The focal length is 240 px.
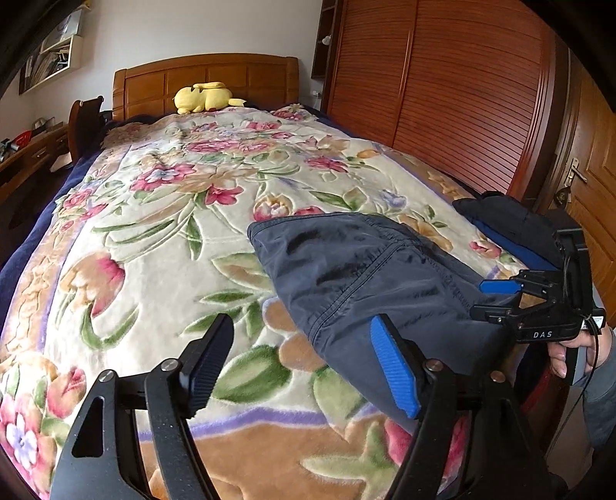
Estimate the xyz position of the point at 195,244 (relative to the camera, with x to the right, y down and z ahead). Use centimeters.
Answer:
(-17.8, -2.5, 36.9)

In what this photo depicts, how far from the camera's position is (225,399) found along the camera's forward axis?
7.67 inches

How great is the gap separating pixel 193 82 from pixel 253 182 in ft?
4.436

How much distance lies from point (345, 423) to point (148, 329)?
24.5 cm

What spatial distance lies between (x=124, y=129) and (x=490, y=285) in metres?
1.654

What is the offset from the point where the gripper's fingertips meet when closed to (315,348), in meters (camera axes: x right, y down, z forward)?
(0.014, 0.057, 0.106)

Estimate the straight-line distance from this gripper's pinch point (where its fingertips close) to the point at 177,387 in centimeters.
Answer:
7.9

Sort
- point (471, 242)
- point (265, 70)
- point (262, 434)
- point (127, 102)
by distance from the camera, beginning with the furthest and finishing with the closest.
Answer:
point (265, 70)
point (127, 102)
point (471, 242)
point (262, 434)

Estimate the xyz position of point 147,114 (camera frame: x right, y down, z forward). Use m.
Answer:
(-1.041, -0.977, 1.123)

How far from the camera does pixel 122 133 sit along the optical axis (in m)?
0.909

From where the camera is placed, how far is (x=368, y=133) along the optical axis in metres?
1.170

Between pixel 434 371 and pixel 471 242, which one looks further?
pixel 471 242

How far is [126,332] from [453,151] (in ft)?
3.640

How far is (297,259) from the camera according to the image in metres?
0.268

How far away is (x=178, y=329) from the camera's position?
0.808 ft

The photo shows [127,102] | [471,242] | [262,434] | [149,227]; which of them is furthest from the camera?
[127,102]

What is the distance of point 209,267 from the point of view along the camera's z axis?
333mm

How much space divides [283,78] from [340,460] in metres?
2.040

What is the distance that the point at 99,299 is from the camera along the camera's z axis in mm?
250

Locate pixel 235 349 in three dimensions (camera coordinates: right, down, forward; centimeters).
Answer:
(-7.3, 9.8, 24.1)

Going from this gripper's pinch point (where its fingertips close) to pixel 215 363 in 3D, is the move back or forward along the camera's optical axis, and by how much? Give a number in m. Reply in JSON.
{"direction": "back", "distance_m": 0.045}

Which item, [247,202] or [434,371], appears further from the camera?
[247,202]

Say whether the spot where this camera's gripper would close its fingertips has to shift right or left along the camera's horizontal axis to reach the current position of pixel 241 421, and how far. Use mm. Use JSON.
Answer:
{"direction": "left", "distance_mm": 57}

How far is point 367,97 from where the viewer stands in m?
1.077

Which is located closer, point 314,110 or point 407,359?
point 407,359

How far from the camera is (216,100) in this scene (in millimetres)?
1153

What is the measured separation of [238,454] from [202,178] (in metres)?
0.596
